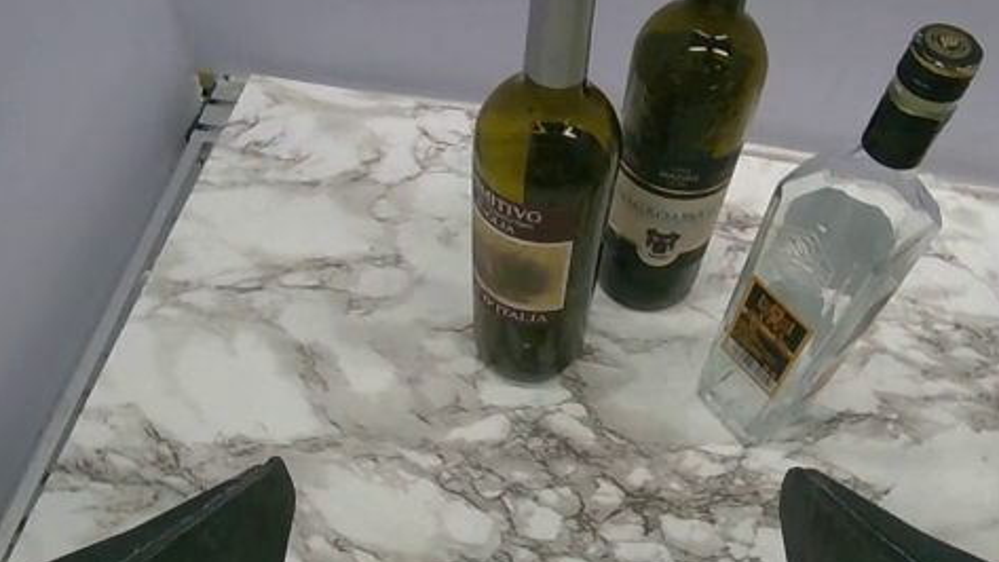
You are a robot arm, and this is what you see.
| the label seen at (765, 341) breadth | 42 millimetres |
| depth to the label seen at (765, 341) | 460 millimetres |
